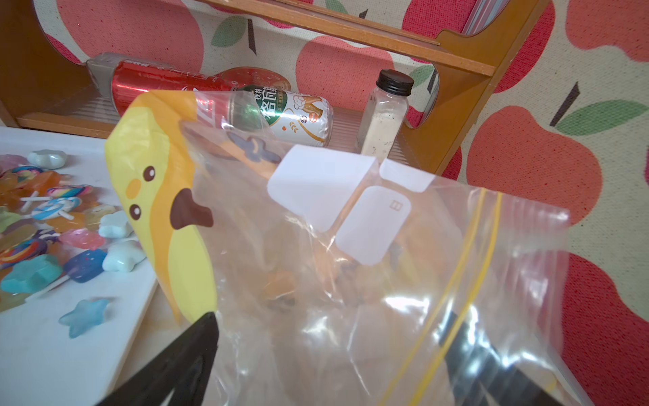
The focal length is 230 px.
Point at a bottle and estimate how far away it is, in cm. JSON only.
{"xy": [386, 109], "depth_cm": 27.7}
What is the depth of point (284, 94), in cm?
27.0
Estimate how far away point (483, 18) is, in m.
0.351
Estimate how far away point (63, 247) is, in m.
0.164
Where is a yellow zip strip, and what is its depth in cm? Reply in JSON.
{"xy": [442, 353], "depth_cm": 15.3}
